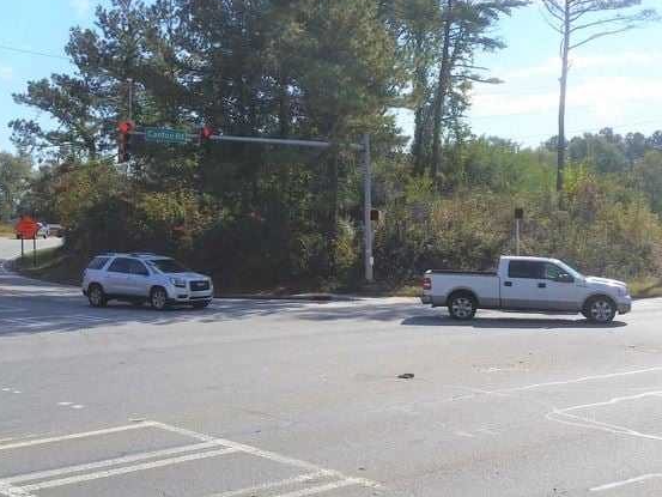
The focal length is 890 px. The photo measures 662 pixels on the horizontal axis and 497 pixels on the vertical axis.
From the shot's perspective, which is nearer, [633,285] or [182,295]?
[182,295]

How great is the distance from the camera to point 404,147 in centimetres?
4236

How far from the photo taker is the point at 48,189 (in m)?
62.9

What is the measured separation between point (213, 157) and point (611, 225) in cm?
2039

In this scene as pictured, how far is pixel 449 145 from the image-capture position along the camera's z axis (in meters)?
63.0

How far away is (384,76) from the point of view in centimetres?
3547

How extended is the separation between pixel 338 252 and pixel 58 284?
1437 cm

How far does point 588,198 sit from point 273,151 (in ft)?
61.2

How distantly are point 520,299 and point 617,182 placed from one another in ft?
117

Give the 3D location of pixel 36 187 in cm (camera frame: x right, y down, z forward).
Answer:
(-2133, -444, 6449)

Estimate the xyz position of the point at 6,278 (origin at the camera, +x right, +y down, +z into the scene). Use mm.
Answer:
(-16566, 1516, 45626)

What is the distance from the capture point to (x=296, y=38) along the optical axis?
34168 millimetres

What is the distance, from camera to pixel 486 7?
166ft

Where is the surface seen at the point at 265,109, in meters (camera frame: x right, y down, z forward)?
(-3.05, -6.43, 40.96)

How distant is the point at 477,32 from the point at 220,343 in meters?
39.2

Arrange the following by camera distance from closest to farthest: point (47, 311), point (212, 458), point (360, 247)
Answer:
point (212, 458), point (47, 311), point (360, 247)

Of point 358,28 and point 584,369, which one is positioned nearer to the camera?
point 584,369

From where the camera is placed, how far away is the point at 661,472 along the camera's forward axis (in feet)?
25.1

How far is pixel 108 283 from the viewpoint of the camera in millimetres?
28546

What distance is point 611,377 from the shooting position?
13198 millimetres

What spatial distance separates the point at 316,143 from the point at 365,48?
5.10 meters

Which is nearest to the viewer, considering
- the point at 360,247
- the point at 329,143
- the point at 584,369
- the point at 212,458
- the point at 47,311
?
the point at 212,458

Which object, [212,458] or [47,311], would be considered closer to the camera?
[212,458]
